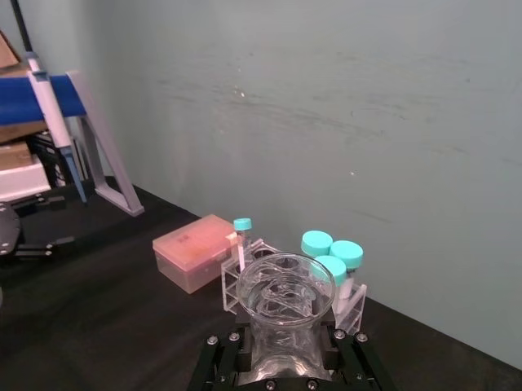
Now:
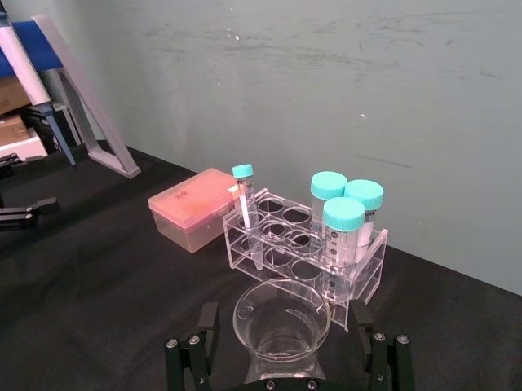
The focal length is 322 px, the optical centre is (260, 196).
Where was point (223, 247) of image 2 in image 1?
[218, 289]
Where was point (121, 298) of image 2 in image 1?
[122, 333]
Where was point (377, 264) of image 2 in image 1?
[356, 315]
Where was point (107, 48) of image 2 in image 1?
[120, 90]
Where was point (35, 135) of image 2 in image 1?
[38, 162]
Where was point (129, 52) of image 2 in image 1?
[140, 95]
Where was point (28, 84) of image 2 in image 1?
[54, 129]
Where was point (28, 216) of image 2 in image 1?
[48, 253]
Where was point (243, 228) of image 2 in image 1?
[238, 275]
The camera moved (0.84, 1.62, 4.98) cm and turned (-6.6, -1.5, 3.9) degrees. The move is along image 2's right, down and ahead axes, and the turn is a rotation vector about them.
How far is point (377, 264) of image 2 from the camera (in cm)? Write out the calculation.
Same point in image 1: (356, 315)
Lens distortion: small
Without the rotation = (356, 315) rotated by (6.6, 1.5, -3.9) degrees = (368, 268)
Parallax in x = 368 − 377 = -9 px, too small to triangulate
Depth by eye ≈ 32.3 cm
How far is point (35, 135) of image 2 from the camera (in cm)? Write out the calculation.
Same point in image 1: (38, 162)
Lens distortion: small
Without the rotation = (38, 162) rotated by (6.6, 1.5, -3.9) degrees = (44, 140)
Parallax in x = 44 − 35 = 9 px, too small to triangulate
Depth by eye ≈ 151.3 cm
